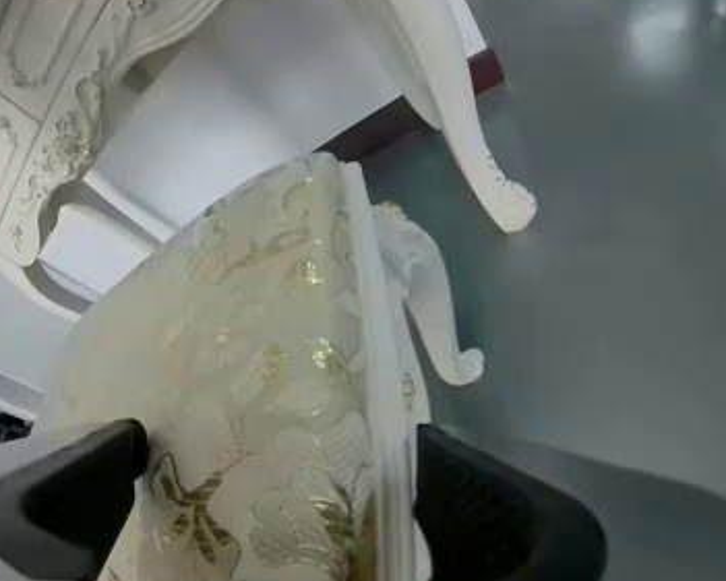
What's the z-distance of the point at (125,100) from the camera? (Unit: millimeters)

422 mm.

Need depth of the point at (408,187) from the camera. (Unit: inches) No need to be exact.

28 in.

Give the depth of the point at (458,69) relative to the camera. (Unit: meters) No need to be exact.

0.32 m.

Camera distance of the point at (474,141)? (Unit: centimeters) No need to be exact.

41 cm.

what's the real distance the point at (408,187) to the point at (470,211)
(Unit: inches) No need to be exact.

7 in.

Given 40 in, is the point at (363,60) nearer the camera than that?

Yes.

